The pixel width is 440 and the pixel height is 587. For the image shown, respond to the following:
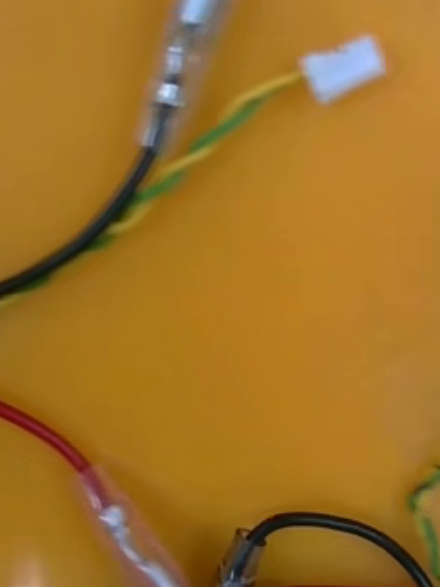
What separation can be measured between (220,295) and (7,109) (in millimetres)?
34

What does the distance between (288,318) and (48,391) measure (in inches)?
1.31

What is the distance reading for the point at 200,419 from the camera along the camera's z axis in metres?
0.094

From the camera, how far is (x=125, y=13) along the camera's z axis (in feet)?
0.260

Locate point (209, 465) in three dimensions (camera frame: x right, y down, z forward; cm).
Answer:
(-0.1, 2.4, 9.6)

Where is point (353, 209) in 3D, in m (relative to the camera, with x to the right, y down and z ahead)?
(0.017, -0.010, 0.086)

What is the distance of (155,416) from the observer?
0.308ft

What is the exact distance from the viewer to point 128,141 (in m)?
0.083

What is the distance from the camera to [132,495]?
0.097 meters

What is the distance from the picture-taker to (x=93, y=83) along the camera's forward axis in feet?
0.267

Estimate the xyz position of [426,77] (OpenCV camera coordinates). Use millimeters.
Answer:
(25, -26, 81)

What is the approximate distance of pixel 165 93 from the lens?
0.254 ft

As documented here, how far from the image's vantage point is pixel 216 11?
75mm

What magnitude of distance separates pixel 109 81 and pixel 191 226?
20mm

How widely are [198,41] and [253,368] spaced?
42 mm

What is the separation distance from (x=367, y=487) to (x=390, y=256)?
3.4cm

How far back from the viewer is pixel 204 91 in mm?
81

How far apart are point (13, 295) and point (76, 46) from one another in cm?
3.1
